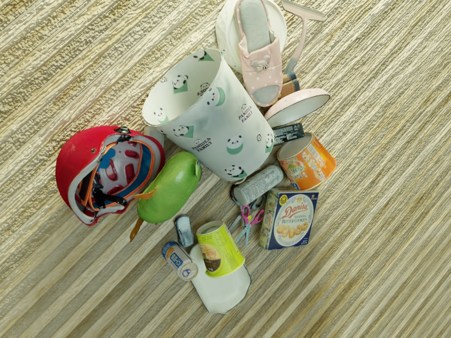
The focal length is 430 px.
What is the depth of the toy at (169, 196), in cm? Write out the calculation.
Edge pixels: (200, 163), (129, 238)
Real size across the line of sight: about 23.4 cm
Size in the image = sqrt((200 - 129)^2 + (238 - 163)^2) = 103 px
Depth = focal length * real size / size in the image = 430 * 23.4 / 103 = 97.7 cm
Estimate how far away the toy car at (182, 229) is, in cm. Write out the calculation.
Edge pixels: (180, 215), (188, 247)
Real size across the line of sight: about 8.9 cm
Size in the image = sqrt((188 - 180)^2 + (247 - 215)^2) = 33 px
Depth = focal length * real size / size in the image = 430 * 8.9 / 33 = 116.0 cm
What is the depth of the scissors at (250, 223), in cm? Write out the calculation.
Edge pixels: (243, 206), (236, 242)
Real size across the line of sight: about 10.7 cm
Size in the image = sqrt((243 - 236)^2 + (242 - 206)^2) = 37 px
Depth = focal length * real size / size in the image = 430 * 10.7 / 37 = 124.4 cm
